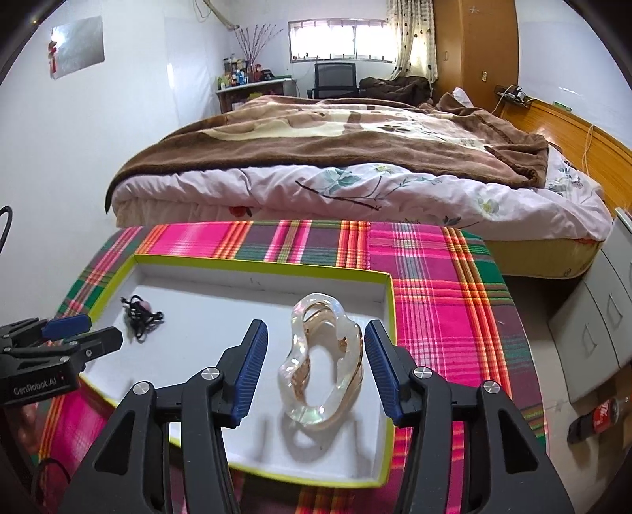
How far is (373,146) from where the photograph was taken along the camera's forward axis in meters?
0.675

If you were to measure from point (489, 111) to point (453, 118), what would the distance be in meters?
0.588

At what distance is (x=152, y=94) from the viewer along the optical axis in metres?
1.122

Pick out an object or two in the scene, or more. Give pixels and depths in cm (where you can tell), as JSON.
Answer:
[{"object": "grey bear charm", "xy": [141, 312], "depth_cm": 18.5}, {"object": "cola bottle", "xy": [600, 419]}]

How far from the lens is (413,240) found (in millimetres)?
265

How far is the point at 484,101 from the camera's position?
1.207 meters

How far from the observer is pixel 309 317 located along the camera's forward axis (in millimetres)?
166

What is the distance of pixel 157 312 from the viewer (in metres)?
0.195

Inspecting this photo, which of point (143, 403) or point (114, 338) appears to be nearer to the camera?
point (143, 403)

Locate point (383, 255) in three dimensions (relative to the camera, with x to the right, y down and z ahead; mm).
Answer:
(73, -10, 249)

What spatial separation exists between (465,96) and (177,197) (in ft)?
6.568

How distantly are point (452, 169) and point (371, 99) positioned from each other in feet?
4.155

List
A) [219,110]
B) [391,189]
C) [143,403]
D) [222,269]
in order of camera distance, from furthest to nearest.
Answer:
[219,110] → [391,189] → [222,269] → [143,403]

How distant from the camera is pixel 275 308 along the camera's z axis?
0.206m

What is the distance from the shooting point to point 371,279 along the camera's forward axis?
0.622 feet

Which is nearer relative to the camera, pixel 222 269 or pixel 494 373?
pixel 494 373

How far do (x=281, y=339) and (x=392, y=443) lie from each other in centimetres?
11.5

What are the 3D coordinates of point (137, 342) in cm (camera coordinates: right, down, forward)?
(-17.0, 7.4, 18.0)
